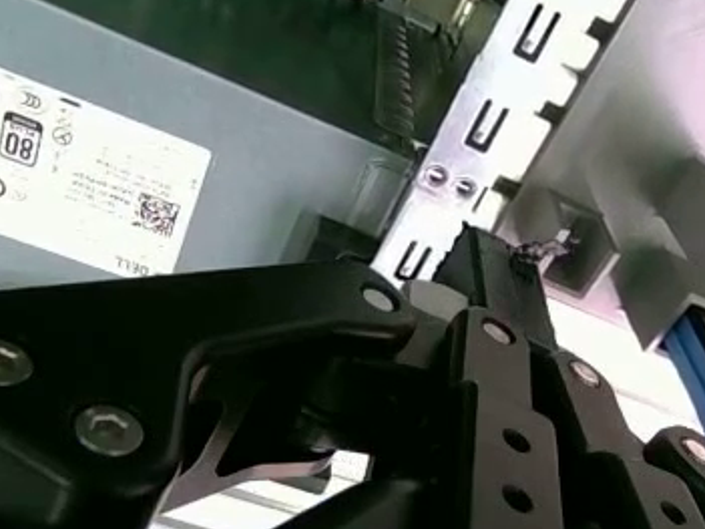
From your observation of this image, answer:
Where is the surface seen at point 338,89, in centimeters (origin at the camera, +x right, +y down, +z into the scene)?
(-0.3, -4.6, 21.5)

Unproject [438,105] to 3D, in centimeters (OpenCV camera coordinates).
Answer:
(2.6, -4.7, 23.8)

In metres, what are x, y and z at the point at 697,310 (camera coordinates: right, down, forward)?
(0.156, 0.021, 0.345)

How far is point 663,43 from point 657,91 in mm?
20

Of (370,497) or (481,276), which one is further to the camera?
(481,276)

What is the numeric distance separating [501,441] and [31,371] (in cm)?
5.0

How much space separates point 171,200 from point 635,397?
0.315 m

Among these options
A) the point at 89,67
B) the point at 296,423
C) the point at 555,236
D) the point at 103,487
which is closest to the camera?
the point at 103,487

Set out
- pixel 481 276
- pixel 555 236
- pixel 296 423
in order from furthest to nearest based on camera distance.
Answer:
pixel 555 236 → pixel 481 276 → pixel 296 423

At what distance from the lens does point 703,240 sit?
1.053 feet

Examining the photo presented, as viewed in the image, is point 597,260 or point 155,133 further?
point 597,260

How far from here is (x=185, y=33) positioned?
0.659 ft

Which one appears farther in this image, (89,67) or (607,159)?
(607,159)

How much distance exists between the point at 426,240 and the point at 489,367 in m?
0.081

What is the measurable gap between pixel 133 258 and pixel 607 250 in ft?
0.680

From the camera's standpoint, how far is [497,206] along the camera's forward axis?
1.224ft

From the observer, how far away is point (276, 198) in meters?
0.201

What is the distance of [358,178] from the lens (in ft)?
0.647

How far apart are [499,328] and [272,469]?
40mm

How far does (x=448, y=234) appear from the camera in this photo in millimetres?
187

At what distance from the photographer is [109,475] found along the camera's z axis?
70mm

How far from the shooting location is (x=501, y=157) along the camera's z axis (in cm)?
17.7

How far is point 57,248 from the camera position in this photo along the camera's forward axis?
21.0cm
